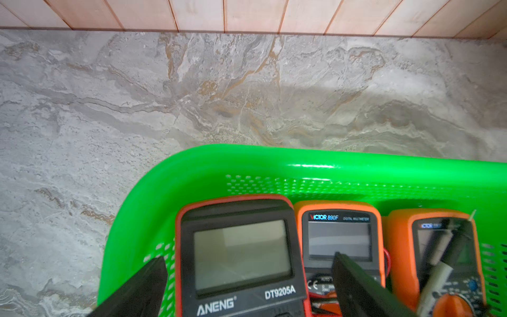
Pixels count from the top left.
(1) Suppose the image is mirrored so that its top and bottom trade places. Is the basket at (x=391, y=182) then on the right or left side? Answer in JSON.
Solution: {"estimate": "right"}
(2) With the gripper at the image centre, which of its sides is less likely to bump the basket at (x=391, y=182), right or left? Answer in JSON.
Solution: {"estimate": "left"}
